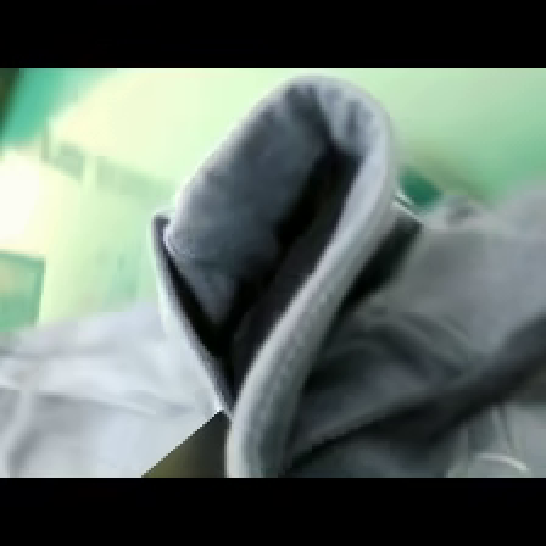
Now find how far the spot at column 508, row 149 is from the spot at column 420, row 157. Answer: In the real scene, the spot at column 420, row 157 and the spot at column 508, row 149 are separated by 4.8 centimetres, point to point.
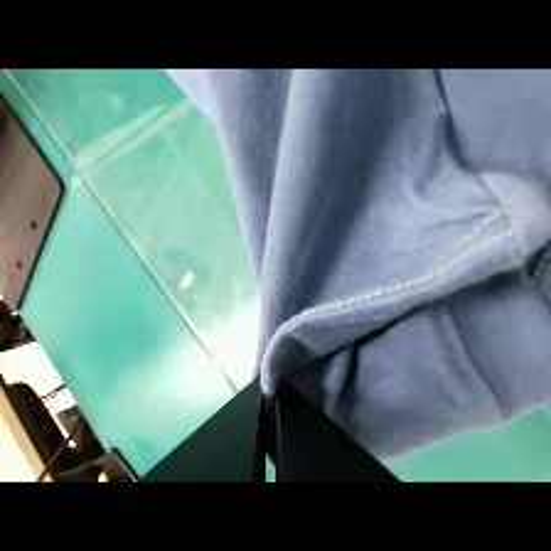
Now find how far the spot at column 195, row 350 is from the spot at column 65, row 183. Answer: In the real scene, the spot at column 65, row 183 and the spot at column 195, row 350 are separated by 16.9 centimetres, point to point.
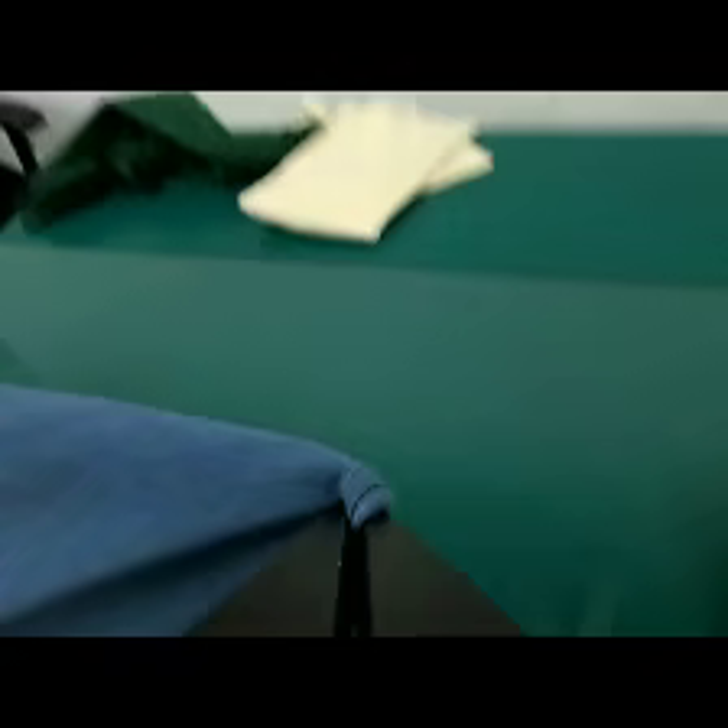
Now find how far the spot at column 339, row 521 is from the spot at column 326, row 606. Answer: In the real scene, the spot at column 326, row 606 and the spot at column 339, row 521 are separated by 3.5 centimetres, point to point.
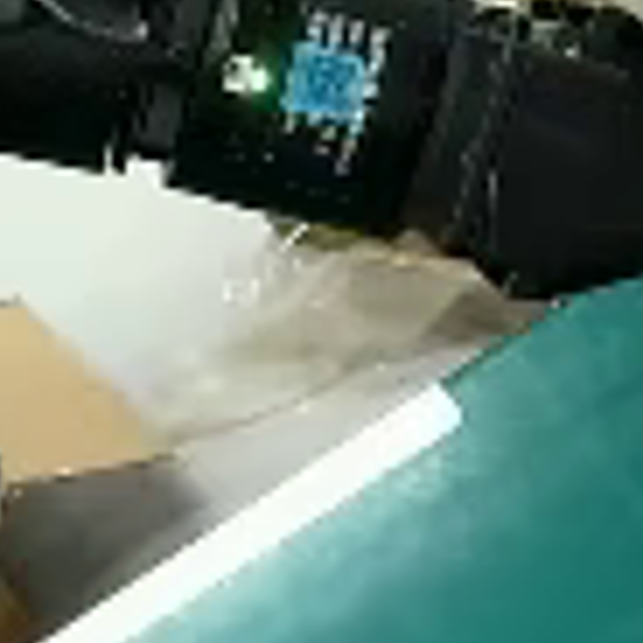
Now find how far the spot at column 534, row 359 is from the spot at column 548, row 408. Answer: In the real scene, the spot at column 548, row 408 and the spot at column 534, row 359 are separated by 3.1 centimetres, point to point.
